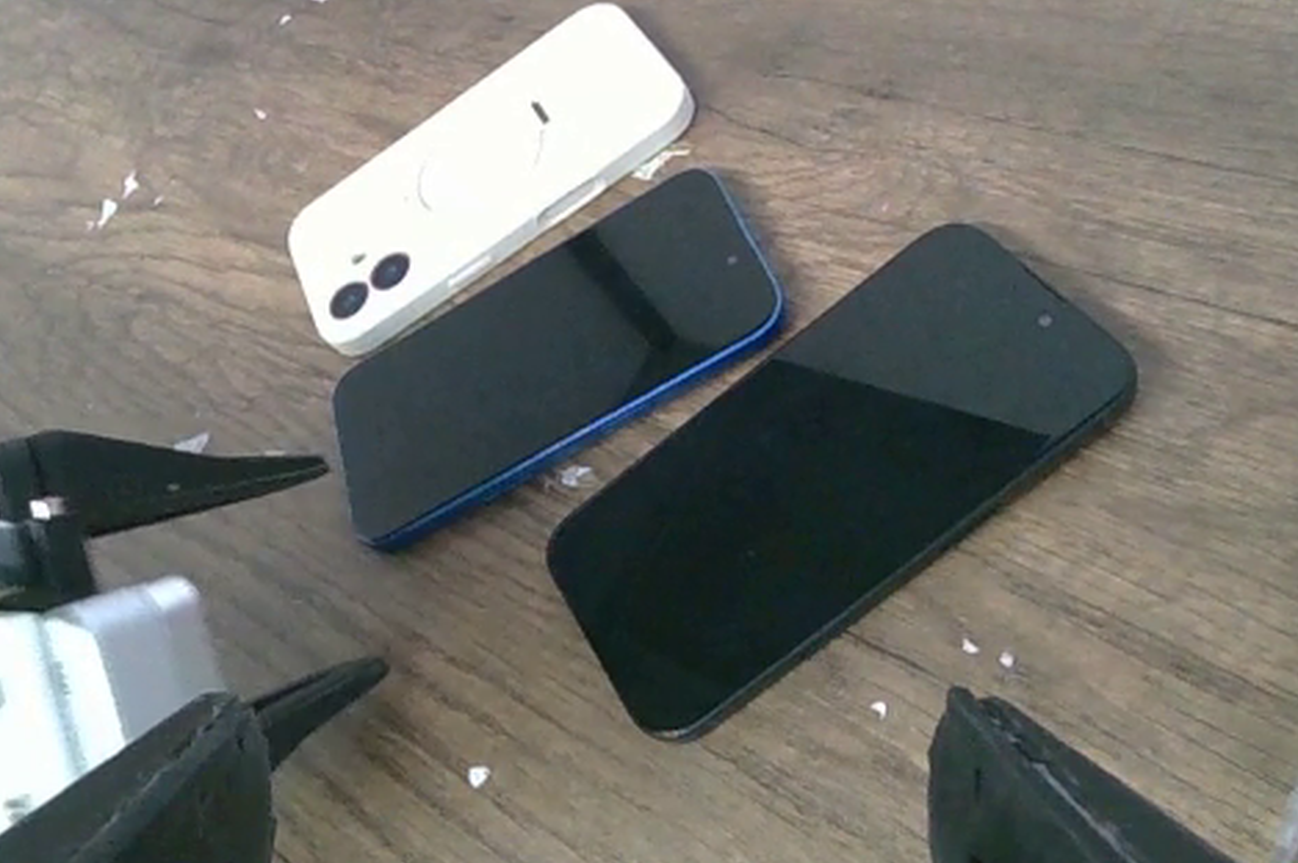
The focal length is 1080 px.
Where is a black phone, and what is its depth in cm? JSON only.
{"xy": [839, 471], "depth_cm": 27.0}
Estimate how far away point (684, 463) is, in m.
0.291
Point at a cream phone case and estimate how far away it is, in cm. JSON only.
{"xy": [494, 175], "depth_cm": 37.4}
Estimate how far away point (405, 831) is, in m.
0.283
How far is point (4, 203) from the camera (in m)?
0.540
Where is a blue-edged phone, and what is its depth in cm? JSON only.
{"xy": [557, 352], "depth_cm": 32.8}
